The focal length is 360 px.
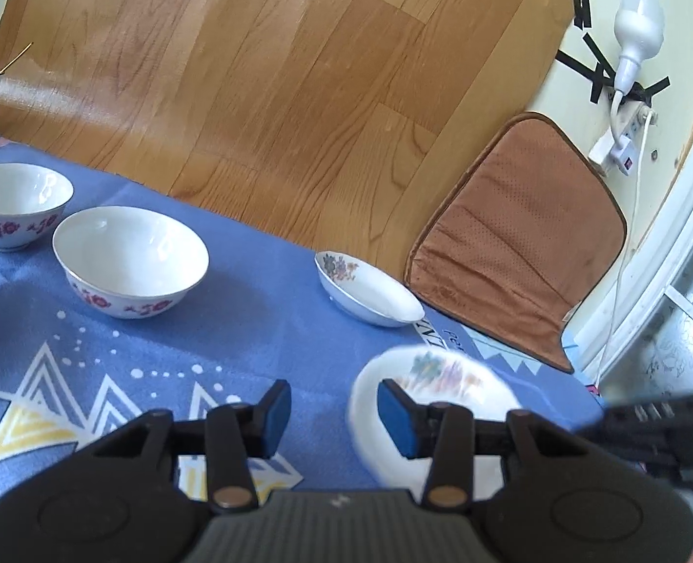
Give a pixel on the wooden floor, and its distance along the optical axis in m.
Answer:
[253,76], 0.366 m

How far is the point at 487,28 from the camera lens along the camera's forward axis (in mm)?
353

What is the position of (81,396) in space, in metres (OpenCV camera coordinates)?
(-0.117, 0.049, 0.123)

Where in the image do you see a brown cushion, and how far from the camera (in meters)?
(516, 242), 0.496 meters

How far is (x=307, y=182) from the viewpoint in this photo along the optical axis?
44.0 cm

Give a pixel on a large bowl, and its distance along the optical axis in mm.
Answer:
[131, 260], 199 mm

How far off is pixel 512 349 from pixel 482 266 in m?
0.128

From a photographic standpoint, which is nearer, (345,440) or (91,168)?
(345,440)

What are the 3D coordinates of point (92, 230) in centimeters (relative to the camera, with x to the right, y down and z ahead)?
(-15.2, -3.3, 17.8)

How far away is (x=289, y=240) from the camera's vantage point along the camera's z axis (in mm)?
420

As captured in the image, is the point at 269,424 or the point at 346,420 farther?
the point at 346,420

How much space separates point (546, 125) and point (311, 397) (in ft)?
1.521

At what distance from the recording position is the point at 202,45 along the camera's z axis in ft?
1.102

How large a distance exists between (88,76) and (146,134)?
0.128 metres

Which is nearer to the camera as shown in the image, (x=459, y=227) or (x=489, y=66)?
(x=489, y=66)

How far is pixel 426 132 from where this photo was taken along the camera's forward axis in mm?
427

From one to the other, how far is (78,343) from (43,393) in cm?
4.0

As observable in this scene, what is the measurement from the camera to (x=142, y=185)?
340 mm

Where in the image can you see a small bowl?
(14,202)

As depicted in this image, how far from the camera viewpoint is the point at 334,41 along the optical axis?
35.6cm

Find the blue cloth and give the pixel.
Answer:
[253,320]

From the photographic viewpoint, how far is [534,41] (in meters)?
0.363
